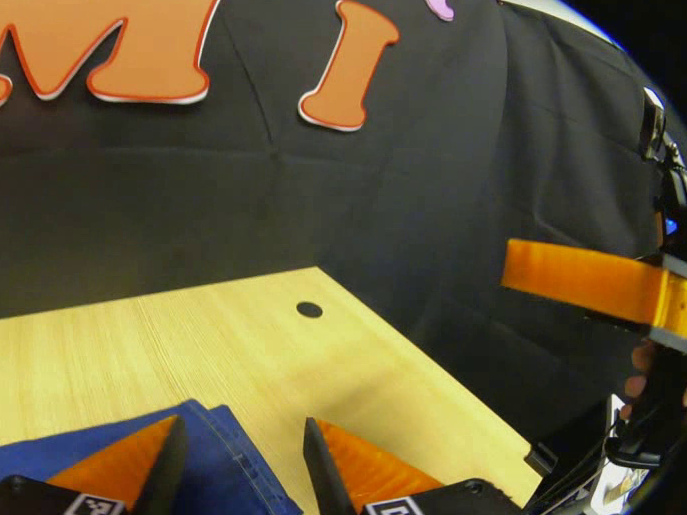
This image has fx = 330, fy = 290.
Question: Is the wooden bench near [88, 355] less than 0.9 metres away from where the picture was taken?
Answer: yes

